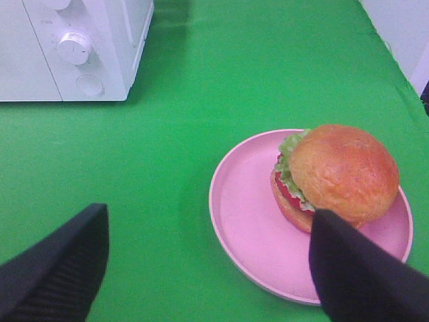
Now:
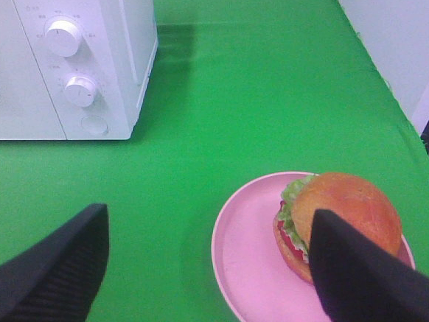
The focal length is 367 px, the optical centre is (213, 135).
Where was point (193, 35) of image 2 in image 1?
[190, 0]
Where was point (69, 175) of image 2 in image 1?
[66, 135]
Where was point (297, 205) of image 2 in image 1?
[294, 156]
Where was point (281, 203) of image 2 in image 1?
[279, 156]
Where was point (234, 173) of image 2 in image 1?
[231, 132]
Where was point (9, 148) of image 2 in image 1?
[5, 110]
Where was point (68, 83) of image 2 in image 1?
[62, 39]
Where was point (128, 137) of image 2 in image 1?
[125, 98]
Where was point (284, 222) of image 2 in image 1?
[281, 173]
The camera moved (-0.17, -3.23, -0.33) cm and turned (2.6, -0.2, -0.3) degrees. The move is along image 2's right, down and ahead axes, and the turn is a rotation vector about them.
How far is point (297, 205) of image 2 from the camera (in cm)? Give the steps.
Same point in image 1: (294, 156)
Lens distortion: small
Corrected for the turn = (294, 156) rotated by (-2.6, 0.2, 0.3) degrees = (295, 173)
Parallax in y = 173 - 205 = -32 px
Pixels from centre = 173 - 135 = 38 px
Depth = (focal length · move down - pixels from centre · move ahead) / parallax = (367 · (-3.23) - 38 · (-0.33)) / (-32) = (-1185.41 - (-12.54)) / (-32) = -1172.87 / (-32) = 36.7 cm
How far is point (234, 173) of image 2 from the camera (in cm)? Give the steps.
Same point in image 1: (231, 132)
Lens distortion: small
Corrected for the turn = (231, 132) rotated by (-2.6, 0.2, 0.3) degrees = (232, 149)
Parallax in y = 149 - 173 = -24 px
Pixels from centre = 149 - 135 = 14 px
Depth = (focal length · move down - pixels from centre · move ahead) / parallax = (367 · (-3.23) - 14 · (-0.33)) / (-24) = (-1185.41 - (-4.62)) / (-24) = -1180.79 / (-24) = 49.2 cm
